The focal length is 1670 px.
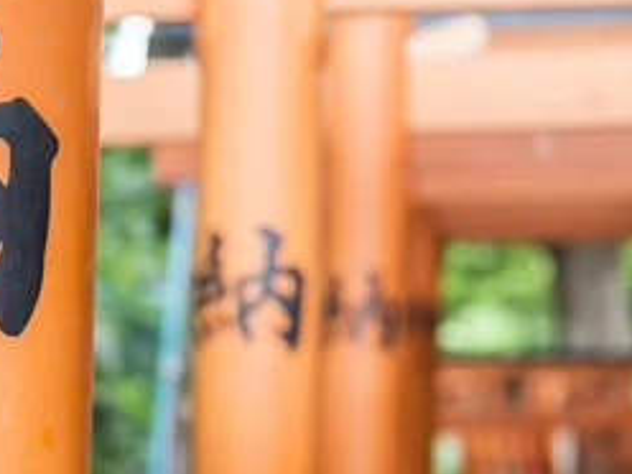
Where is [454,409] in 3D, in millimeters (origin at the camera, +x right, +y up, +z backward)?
(939, -1165, -11354)

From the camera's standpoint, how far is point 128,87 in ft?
16.5

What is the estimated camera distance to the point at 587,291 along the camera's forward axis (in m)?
13.4

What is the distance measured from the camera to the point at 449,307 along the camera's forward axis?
56.0 ft

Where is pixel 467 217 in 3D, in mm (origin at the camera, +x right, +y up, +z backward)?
(772, 97, -8566)

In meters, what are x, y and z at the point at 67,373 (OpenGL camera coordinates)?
(-0.23, -0.12, -1.52)

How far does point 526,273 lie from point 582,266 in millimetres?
3409

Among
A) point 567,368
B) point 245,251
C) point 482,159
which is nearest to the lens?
point 245,251

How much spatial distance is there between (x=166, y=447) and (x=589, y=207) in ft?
7.87

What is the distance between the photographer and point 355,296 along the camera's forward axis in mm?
4200

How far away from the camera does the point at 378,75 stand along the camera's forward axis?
14.2ft

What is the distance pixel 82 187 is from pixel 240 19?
1.48m

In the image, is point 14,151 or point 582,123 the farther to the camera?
point 582,123

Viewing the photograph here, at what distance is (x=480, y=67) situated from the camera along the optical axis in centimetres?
472

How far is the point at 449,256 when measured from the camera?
17026 millimetres

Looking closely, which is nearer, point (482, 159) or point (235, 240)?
point (235, 240)

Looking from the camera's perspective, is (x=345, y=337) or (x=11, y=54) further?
(x=345, y=337)

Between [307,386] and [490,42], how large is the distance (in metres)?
4.10

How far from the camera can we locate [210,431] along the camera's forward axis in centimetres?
302

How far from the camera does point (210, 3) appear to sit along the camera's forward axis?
3.05 meters

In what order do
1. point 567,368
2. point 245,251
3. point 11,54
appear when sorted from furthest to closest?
1. point 567,368
2. point 245,251
3. point 11,54

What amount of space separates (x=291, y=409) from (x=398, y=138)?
1.48 m

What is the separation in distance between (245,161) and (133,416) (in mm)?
6889
